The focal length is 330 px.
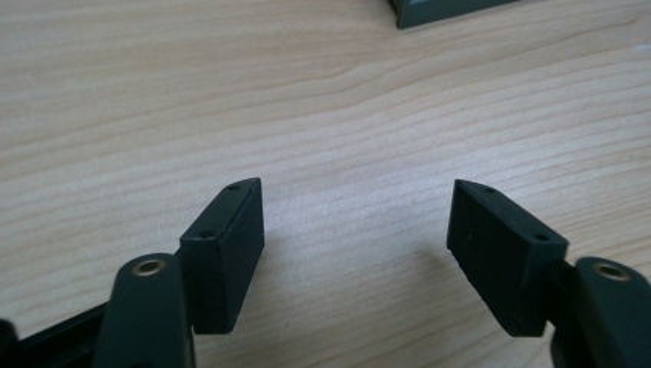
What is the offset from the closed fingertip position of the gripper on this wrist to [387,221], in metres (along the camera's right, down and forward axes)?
(0.011, 0.007, 0.003)

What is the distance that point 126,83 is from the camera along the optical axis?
0.142 meters

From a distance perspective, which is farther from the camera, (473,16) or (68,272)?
(473,16)

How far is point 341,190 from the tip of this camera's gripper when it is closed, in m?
0.010

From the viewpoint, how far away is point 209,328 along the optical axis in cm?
6.8

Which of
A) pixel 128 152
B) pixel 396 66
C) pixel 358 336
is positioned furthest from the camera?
pixel 396 66

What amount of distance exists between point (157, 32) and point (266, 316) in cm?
14.1

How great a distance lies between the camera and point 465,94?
0.146m

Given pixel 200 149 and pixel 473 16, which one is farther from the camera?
pixel 473 16

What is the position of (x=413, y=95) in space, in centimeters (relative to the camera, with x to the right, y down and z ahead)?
(3.9, -3.8, 14.4)

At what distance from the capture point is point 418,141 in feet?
0.435

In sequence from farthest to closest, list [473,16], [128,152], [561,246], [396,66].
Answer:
[473,16], [396,66], [128,152], [561,246]

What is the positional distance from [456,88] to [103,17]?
6.80 inches

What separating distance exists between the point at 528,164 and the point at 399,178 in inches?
2.06

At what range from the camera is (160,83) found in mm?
143

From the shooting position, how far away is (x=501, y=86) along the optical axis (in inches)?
5.86

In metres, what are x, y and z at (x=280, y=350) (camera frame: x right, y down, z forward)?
(-0.013, 0.048, 0.095)

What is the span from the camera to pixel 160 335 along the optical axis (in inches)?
1.89

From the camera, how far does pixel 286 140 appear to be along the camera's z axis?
0.131m

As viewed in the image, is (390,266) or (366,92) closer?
(390,266)

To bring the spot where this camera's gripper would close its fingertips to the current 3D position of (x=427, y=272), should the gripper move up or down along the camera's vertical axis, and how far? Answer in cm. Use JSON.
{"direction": "down", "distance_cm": 2.2}

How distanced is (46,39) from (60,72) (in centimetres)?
2.5

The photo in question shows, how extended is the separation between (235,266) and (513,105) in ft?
0.444

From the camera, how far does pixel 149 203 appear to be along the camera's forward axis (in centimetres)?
11.6

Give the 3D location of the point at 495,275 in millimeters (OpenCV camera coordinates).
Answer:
(38, 21, 74)

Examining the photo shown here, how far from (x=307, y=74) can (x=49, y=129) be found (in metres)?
0.106

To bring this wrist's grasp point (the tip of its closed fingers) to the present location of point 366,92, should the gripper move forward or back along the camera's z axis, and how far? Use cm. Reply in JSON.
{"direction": "forward", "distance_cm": 3.2}
